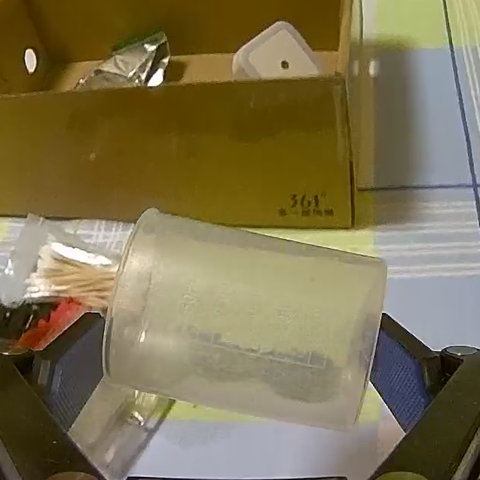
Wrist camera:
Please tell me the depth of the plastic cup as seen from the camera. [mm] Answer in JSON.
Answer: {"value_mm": 128}
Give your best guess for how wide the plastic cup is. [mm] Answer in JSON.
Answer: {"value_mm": 44}
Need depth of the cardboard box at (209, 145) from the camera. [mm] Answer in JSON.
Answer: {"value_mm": 338}
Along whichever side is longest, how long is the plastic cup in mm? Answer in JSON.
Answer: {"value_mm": 63}
